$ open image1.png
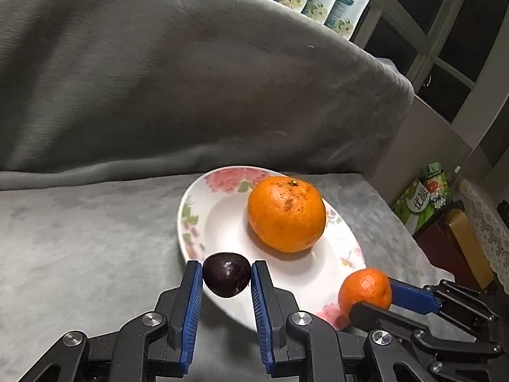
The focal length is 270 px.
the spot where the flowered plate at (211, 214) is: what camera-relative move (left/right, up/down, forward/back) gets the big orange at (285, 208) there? left 6.0 cm, down 0.6 cm, forward 2.2 cm
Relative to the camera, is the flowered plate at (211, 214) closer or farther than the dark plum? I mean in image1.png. farther
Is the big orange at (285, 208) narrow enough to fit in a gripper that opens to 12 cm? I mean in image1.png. yes
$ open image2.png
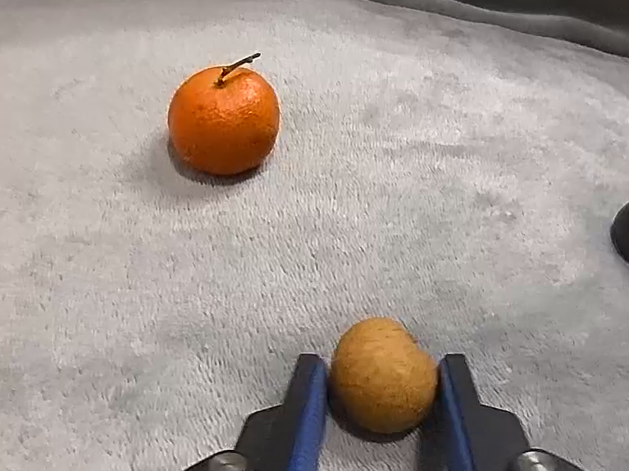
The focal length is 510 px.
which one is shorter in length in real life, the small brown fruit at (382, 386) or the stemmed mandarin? the small brown fruit
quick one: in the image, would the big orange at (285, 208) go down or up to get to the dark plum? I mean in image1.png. down
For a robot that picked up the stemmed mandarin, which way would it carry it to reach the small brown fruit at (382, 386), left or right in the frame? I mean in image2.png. right
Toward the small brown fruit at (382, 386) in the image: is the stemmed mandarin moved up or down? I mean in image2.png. down
